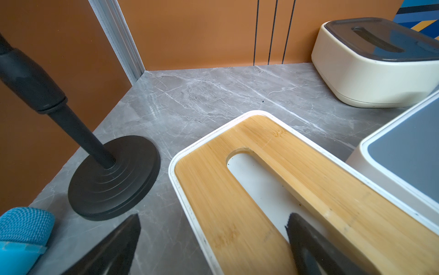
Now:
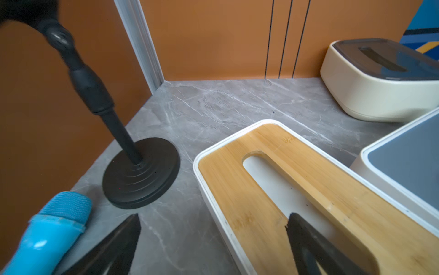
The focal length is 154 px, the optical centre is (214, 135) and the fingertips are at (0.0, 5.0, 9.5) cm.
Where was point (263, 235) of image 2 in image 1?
[249, 254]
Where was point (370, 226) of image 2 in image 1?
[376, 235]
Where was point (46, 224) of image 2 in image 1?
out of view
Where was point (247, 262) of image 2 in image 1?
out of view
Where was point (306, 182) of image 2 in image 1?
[300, 183]
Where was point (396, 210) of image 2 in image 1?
[403, 213]
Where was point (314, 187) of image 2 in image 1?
[310, 190]
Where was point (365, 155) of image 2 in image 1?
[364, 148]
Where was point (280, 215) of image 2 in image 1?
[270, 226]
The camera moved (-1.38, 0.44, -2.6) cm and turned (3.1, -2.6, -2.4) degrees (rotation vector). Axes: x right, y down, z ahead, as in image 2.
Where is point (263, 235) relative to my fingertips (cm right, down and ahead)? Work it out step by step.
Match in image 1: (249, 254)
Lens distortion: small
Without the rotation = (249, 254) rotated by (-3.1, 2.6, 2.4) degrees = (253, 271)
Disparity in y = 271 - 235 = 36 px
Pixels from centre = 271 - 135 = 136 px
Depth = (focal length × move down - pixels from centre × move ahead) / disparity = (154 × 0.44 - 136 × (-2.6)) / 36 = (67.76 - (-353.6)) / 36 = 421.36 / 36 = 11.7 cm
Right of the camera ≈ 3.7 cm
Down from the camera ≈ 7.1 cm
From the fingertips = (right, down, depth) - fingertips = (3.7, 7.1, 11.7) - (0.0, 5.0, 9.5) = (3.7, 2.1, 2.2) cm
Is that point where the fingertips would close? no
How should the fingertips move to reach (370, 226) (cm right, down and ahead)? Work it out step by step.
Match in image 1: (376, 235)
Lens distortion: small
Without the rotation = (376, 235) rotated by (-3.1, 2.6, 2.4) degrees = (394, 261)
Disparity in y = 261 - 226 = 35 px
Pixels from centre = 261 - 135 = 126 px
Depth = (focal length × move down - pixels from centre × move ahead) / disparity = (154 × 0.44 - 126 × (-2.6)) / 35 = (67.76 - (-327.6)) / 35 = 395.36 / 35 = 11.3 cm
Right of the camera ≈ 11.5 cm
Down from the camera ≈ 6.2 cm
From the fingertips = (right, down, depth) - fingertips = (11.5, 6.2, 11.3) - (0.0, 5.0, 9.5) = (11.5, 1.2, 1.8) cm
Is that point where the fingertips would close? no
